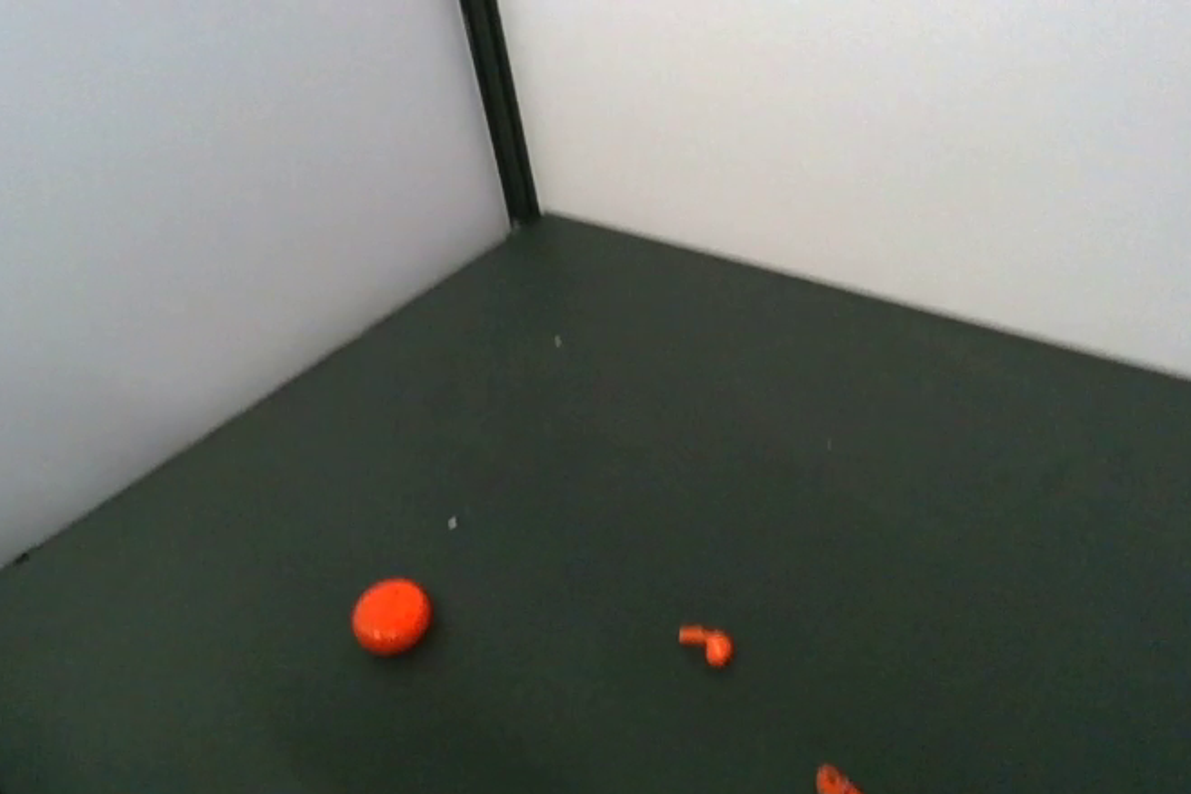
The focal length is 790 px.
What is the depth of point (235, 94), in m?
0.68
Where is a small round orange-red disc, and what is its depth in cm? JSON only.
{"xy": [389, 623], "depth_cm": 48.7}
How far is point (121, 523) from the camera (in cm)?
63.4
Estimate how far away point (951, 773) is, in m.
0.39
